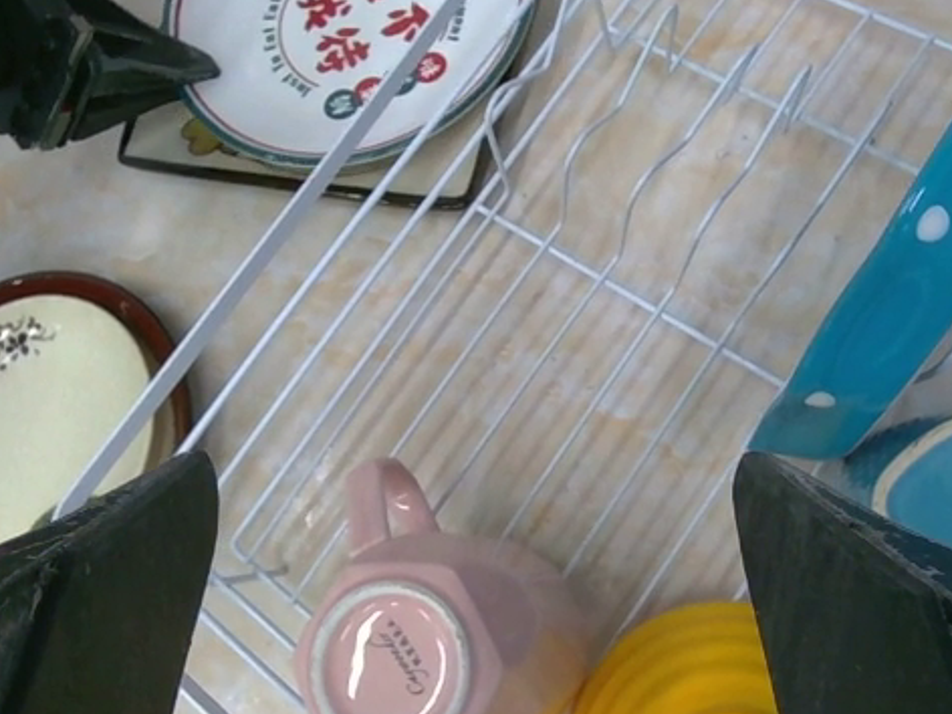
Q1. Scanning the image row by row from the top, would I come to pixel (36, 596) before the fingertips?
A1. No.

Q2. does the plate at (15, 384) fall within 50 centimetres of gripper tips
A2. yes

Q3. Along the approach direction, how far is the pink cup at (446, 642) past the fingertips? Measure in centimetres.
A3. The gripper's remaining advance to be level with the pink cup at (446, 642) is 1.4 centimetres.

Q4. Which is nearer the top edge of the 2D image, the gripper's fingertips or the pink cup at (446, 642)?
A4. The gripper's fingertips are closer to the top edge than the pink cup at (446, 642).

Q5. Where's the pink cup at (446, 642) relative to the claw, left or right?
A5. Compared with the jaws, the pink cup at (446, 642) is off to the left.

